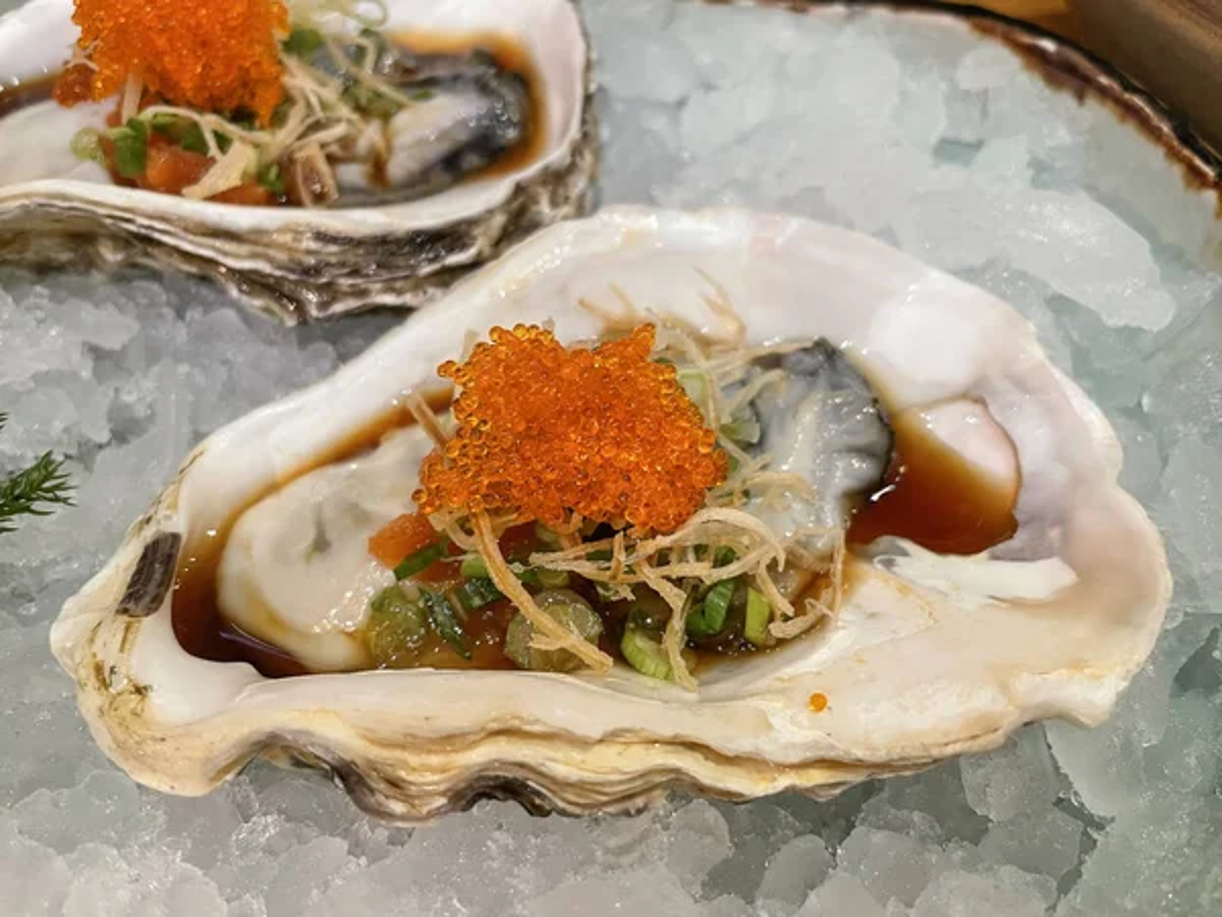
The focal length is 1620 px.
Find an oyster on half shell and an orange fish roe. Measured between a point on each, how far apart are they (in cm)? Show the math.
Oyster on half shell: pixel (622, 722), depth ~ 18.6 cm
Orange fish roe: pixel (571, 435), depth ~ 19.1 cm
Difference in the image plane ~ 3.3 cm
Depth difference = 19.1 - 18.6 = 0.5 cm
Total distance = sqrt(difference in the image plane**2 + depth difference**2) = sqrt(3.3**2 + 0.5**2) = 3.3 cm
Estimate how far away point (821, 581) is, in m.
0.209
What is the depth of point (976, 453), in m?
0.220
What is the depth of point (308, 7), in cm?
26.9
